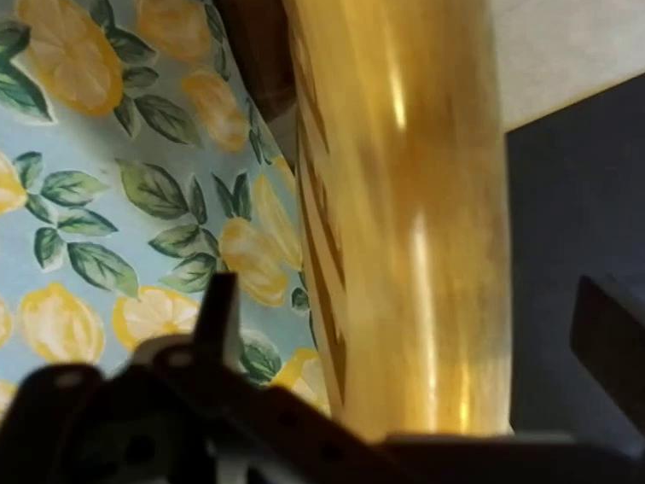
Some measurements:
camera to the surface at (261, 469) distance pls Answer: 8.9 cm
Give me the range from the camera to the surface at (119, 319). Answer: 43.1 cm
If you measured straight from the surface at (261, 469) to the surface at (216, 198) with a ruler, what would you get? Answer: 37.0 cm
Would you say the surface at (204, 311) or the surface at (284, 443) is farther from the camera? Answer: the surface at (204, 311)
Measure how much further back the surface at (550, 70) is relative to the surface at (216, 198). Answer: 63.1 cm
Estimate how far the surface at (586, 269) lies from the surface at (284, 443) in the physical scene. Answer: 134.1 cm
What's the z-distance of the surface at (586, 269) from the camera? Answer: 131.2 cm
